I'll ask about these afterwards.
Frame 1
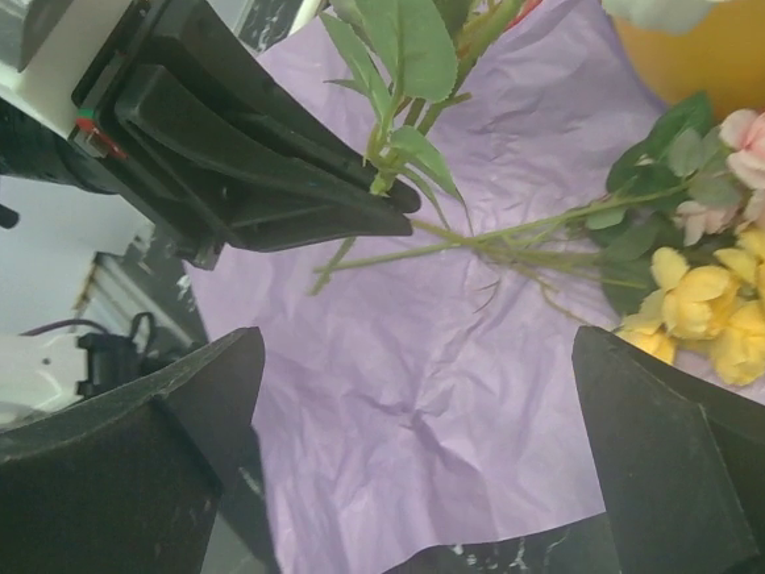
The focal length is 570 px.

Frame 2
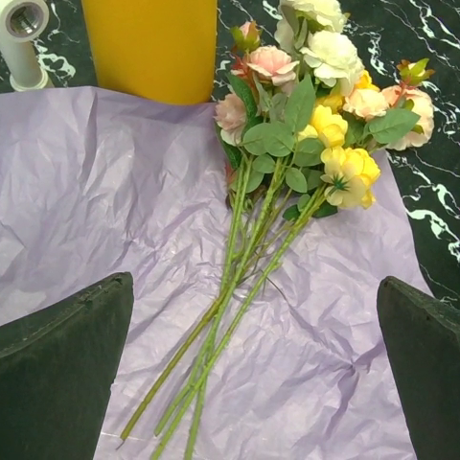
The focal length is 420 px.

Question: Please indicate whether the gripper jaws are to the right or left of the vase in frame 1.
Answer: Left

